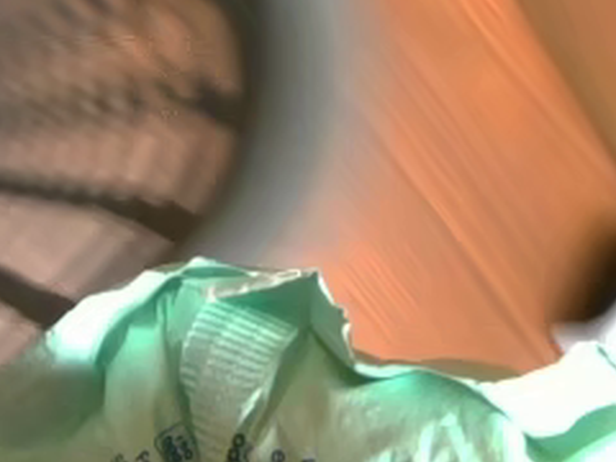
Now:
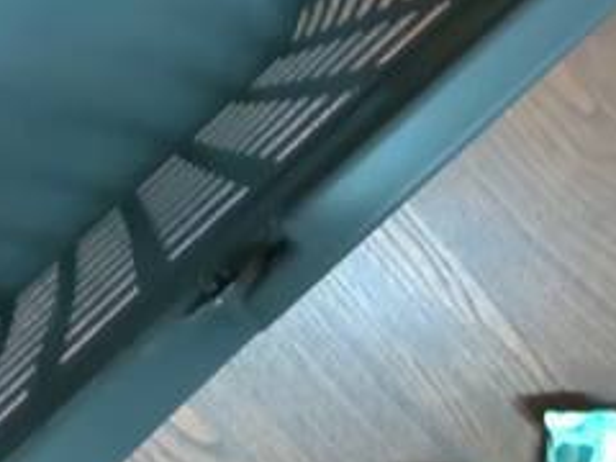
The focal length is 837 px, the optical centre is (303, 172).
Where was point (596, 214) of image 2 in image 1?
hidden
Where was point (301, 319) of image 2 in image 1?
out of view
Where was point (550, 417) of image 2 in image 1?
out of view
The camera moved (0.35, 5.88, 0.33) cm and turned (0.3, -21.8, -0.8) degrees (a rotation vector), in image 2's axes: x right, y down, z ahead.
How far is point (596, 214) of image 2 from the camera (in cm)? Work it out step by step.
Same point in image 1: hidden, so can't triangulate
Depth by eye ≈ 48.3 cm
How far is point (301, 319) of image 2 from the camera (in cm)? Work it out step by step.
Same point in image 1: out of view, so can't triangulate
Depth by eye ≈ 45.0 cm
